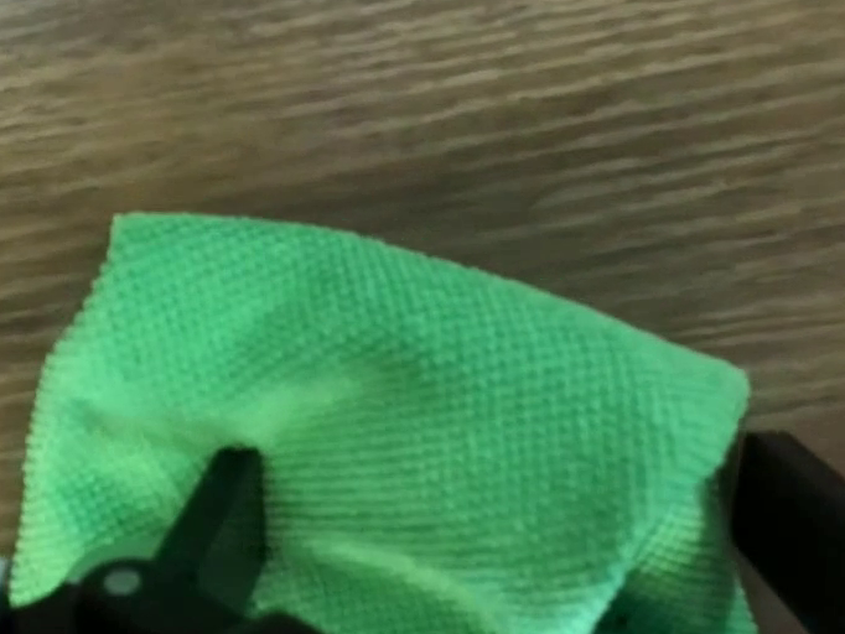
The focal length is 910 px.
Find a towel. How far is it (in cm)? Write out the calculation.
Position in the image: (487, 432)
Edge pixels: (37, 391), (720, 523)
Size in pixels = sqrt((720 - 37)^2 + (523 - 391)^2) = 696 px
Actual size ≈ 11.2 cm
Distance from the camera = focal length * actual size / size in pixels = 910 * 11.2 / 696 = 14.6 cm
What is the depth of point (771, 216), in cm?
15.4
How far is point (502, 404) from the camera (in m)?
0.14
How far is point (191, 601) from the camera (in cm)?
11.0
